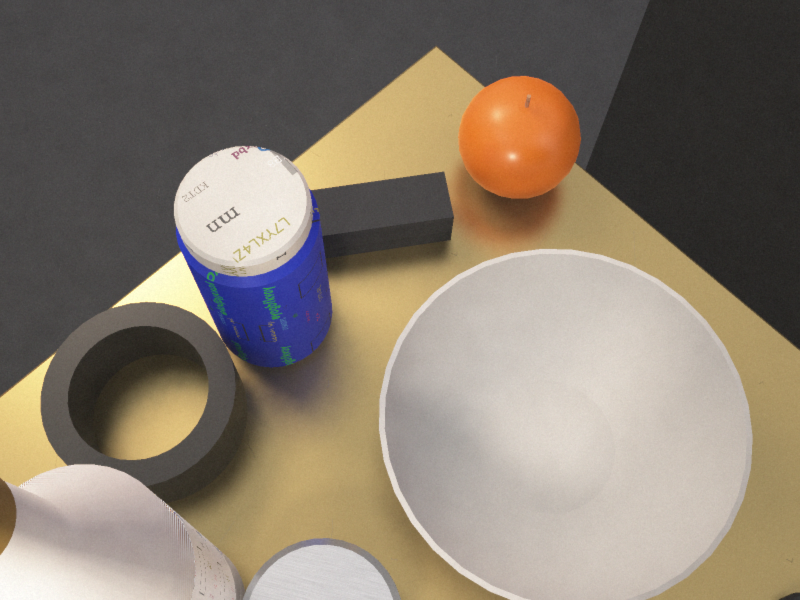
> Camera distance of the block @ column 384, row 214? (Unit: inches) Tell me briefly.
I'd say 22.6 in.
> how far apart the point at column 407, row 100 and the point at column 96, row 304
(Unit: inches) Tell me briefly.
Roughly 37.7 in.
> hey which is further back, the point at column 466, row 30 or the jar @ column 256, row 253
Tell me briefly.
The more distant is the point at column 466, row 30.
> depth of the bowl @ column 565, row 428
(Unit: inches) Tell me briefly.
Close to 21.8 in.
